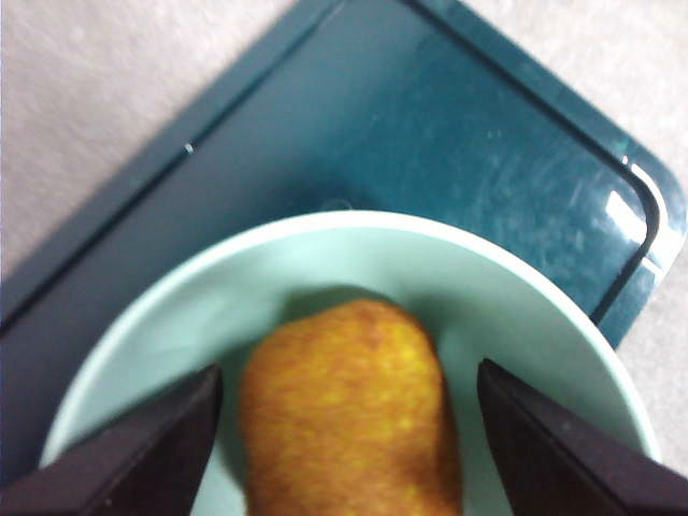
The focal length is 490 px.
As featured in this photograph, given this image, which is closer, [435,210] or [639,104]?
[435,210]

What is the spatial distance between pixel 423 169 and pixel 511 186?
32mm

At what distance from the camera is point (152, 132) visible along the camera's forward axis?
16.6 cm

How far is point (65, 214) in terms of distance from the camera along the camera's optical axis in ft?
0.517

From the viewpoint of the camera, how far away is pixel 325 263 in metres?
0.123

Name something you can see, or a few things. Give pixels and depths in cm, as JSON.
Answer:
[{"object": "orange-brown fruit", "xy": [344, 413], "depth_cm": 10.7}]

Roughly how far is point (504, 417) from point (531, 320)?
24 millimetres

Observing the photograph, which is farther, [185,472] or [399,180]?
[399,180]

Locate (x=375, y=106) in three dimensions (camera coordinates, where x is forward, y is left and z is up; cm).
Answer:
(17.6, -0.8, 5.5)

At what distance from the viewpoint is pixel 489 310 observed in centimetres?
12.2

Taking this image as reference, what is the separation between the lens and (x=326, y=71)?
0.580 feet

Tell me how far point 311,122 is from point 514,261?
95 millimetres

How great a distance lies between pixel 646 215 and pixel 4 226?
21.7 cm

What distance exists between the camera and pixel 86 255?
0.154m

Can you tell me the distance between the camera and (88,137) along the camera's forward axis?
0.163 m

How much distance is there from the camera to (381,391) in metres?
0.109

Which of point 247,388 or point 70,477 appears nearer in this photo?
point 70,477

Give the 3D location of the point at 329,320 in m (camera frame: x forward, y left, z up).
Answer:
(0.119, 0.006, -0.015)
